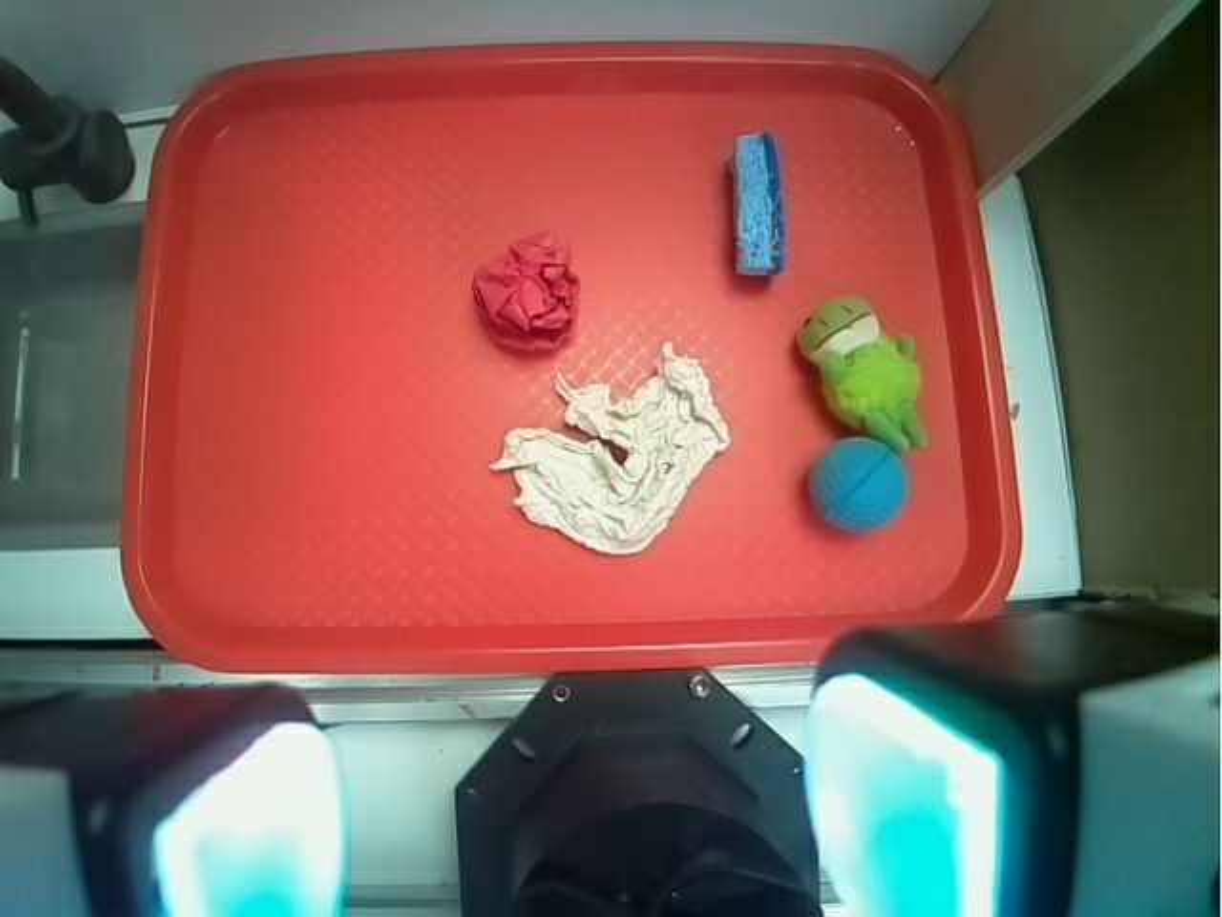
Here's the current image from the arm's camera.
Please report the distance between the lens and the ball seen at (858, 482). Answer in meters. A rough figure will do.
Roughly 0.26 m from the viewpoint.
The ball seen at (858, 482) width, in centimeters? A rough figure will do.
4 cm wide.
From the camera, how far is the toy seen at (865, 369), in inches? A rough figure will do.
Approximately 11 in.
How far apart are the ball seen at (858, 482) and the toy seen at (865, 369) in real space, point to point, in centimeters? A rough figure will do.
That's roughly 5 cm.
